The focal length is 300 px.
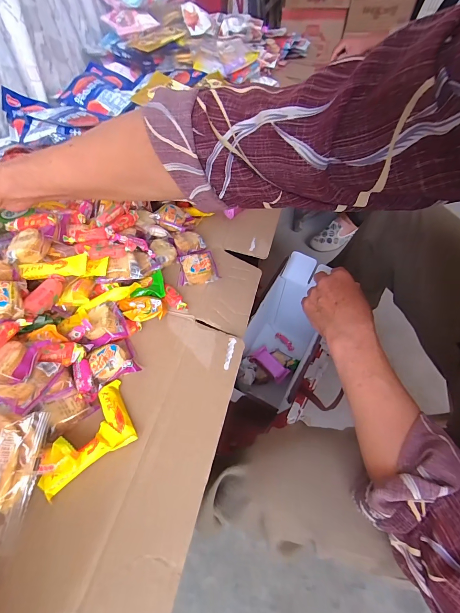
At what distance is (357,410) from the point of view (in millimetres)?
300

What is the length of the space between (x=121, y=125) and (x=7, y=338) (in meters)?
0.22

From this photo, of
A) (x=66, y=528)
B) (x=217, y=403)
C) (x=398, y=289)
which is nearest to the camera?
(x=66, y=528)

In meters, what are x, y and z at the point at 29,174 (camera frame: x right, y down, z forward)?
(-0.205, -0.135, 0.306)

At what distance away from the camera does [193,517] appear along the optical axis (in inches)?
10.91

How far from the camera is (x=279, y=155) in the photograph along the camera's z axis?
21.5 cm

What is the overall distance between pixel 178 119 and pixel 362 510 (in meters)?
0.35

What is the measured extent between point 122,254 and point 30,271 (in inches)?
3.97

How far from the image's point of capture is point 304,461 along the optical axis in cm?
28.0

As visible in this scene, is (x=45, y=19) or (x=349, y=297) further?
(x=45, y=19)

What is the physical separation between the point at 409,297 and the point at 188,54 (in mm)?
833

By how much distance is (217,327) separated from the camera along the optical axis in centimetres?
40.3

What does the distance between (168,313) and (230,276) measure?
4.48 inches

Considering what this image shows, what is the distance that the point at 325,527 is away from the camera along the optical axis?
0.872 feet

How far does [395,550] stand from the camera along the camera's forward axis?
24.7 cm

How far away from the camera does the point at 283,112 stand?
0.20 meters

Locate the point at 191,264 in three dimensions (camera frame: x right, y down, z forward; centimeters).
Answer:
(-5.4, -5.9, 42.4)

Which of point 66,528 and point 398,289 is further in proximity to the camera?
point 398,289

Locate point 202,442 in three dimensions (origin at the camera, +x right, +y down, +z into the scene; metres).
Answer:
(-0.028, 0.141, 0.312)

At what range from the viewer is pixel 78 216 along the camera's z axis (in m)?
0.40

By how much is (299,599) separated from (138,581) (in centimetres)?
52.8

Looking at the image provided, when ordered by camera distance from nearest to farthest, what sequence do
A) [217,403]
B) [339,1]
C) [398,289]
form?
[217,403] → [398,289] → [339,1]

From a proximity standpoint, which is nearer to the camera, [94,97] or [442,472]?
[442,472]
